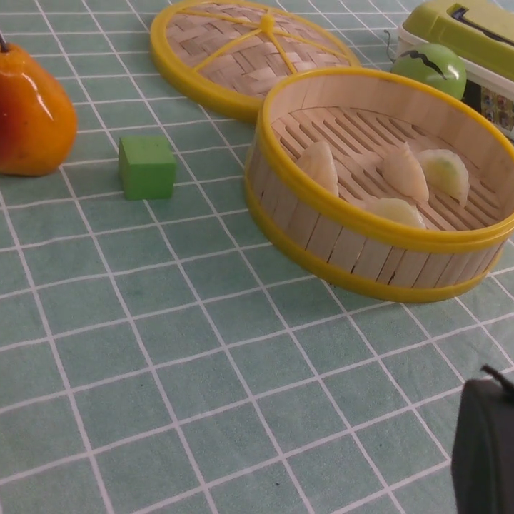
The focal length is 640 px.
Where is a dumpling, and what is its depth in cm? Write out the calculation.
Location: (440, 161)
Edge pixels: (419, 152), (469, 187)
Size in pixels = √((469 − 419)² + (187 − 152)²) = 61 px
Real size ≈ 5.2 cm
Depth = focal length × real size ÷ size in pixels = 640 × 5.2 ÷ 61 = 54.6 cm
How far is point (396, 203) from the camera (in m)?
0.478
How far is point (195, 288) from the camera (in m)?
0.441
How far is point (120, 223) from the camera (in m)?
0.467
